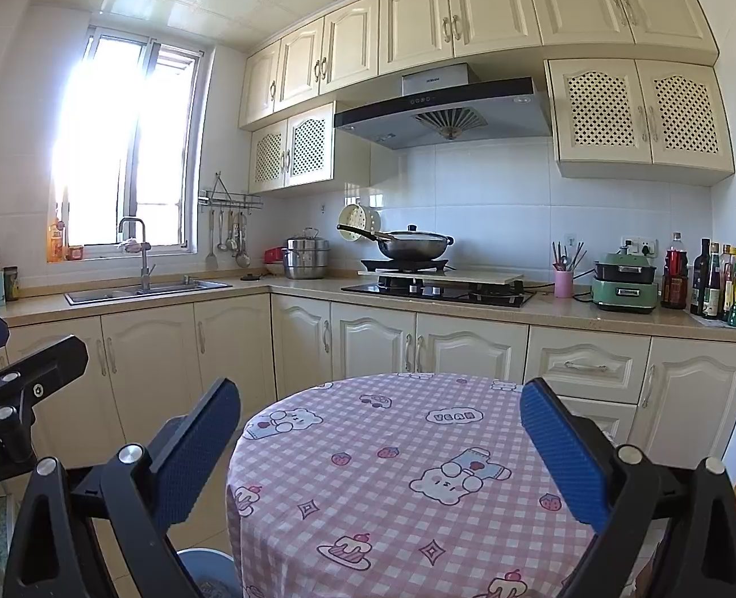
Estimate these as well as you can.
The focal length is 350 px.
Tell me the distance from the viewpoint to the point at [531, 564]. Report lengths in centimeters. No need to be exact. Return JSON. Answer: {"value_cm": 24}
Tell me the distance from the viewpoint to the table located at [407, 484]. Report lengths in centimeters. No need to be exact. Return JSON. Answer: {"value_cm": 39}
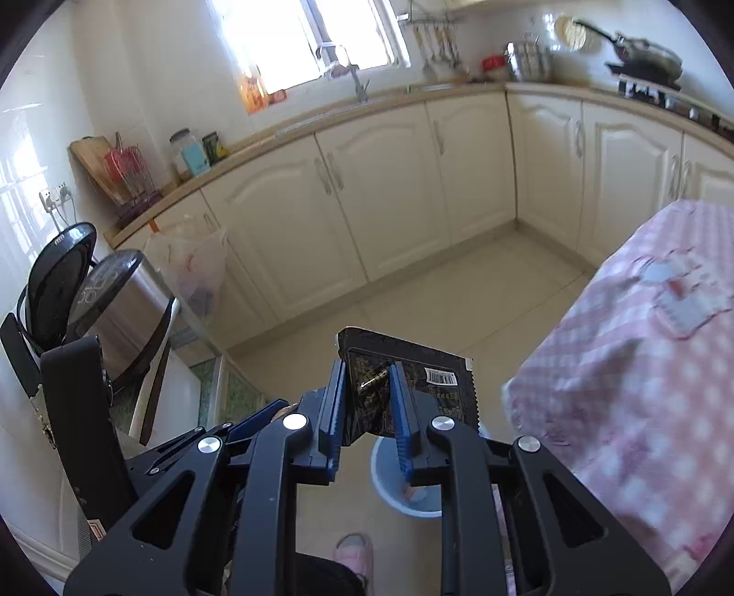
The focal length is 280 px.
Tell me the distance from the viewpoint to the point at [271, 186]. Report lengths in centimeters. No need to be exact. Return JSON. Answer: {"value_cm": 89}
Tell me the distance from the viewpoint to the point at [200, 163]. Report lengths in centimeters. No need to be exact. Return JSON. Answer: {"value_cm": 102}
